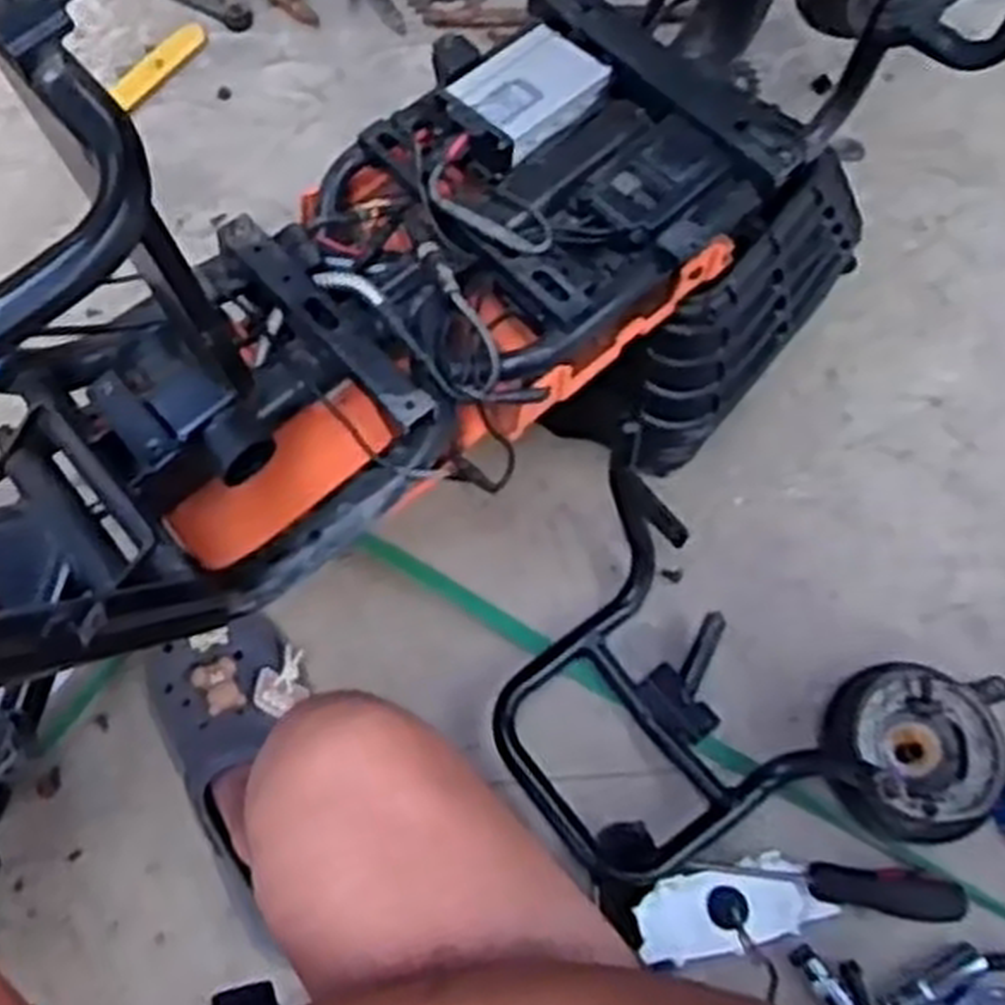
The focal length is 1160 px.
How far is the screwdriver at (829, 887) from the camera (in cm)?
83.8
